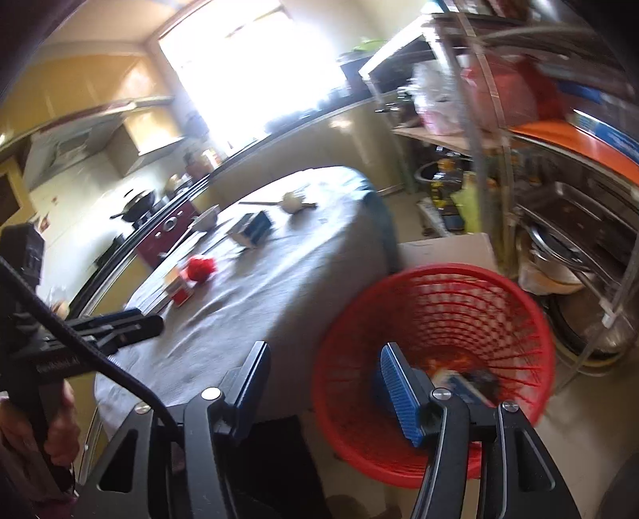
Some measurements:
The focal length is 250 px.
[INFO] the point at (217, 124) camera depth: 1834 mm.
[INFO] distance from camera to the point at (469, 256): 421 mm.
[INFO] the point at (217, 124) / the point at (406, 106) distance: 1930 mm.
